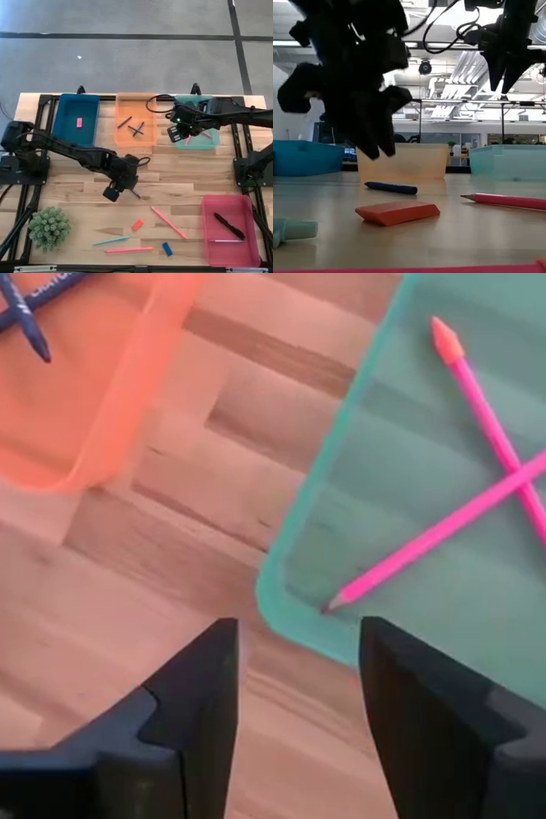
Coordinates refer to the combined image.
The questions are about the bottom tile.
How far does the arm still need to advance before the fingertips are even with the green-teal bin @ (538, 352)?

203 millimetres

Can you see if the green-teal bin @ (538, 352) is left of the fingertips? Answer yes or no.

no

